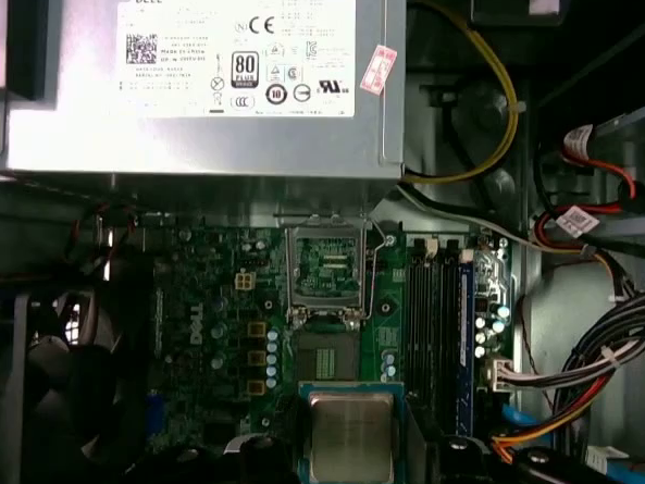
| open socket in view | Yes |
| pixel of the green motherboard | column 220, row 303 |
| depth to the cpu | 14.8 cm |
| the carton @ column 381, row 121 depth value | Can't see any carton |
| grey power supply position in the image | column 67, row 128 |
